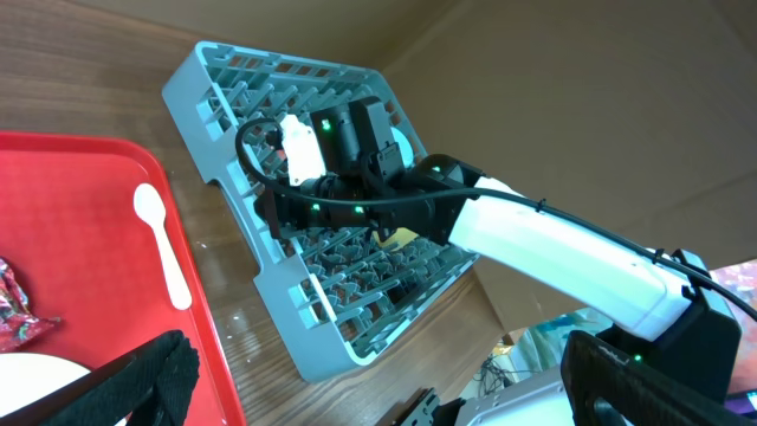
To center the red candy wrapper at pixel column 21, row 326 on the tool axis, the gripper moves 30.3 cm to the left and 15.5 cm down.
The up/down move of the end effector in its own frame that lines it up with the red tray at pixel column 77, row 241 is 12.9 cm down.
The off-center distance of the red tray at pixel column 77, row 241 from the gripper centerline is 31.5 cm to the left.
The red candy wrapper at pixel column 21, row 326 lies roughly 38.4 cm from the fingertips.
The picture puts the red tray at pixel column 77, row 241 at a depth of 39.7 cm.
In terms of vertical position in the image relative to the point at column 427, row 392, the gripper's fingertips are further up.
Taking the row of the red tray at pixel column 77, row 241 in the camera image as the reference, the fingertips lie below it.
